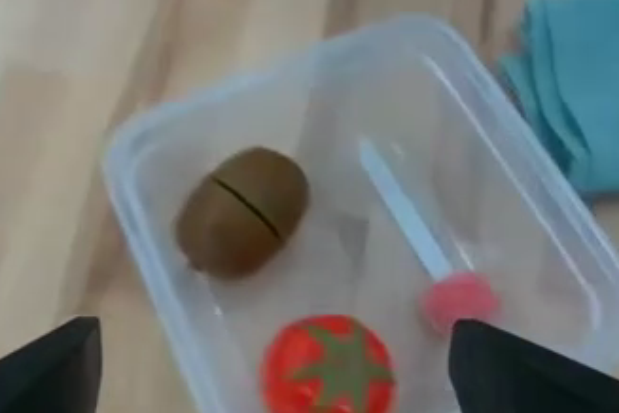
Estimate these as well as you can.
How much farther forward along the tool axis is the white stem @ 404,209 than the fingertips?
Approximately 202 millimeters.
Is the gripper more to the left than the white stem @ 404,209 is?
Yes.
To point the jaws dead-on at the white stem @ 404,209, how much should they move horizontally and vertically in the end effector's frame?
Right by 81 millimeters and down by 36 millimeters.
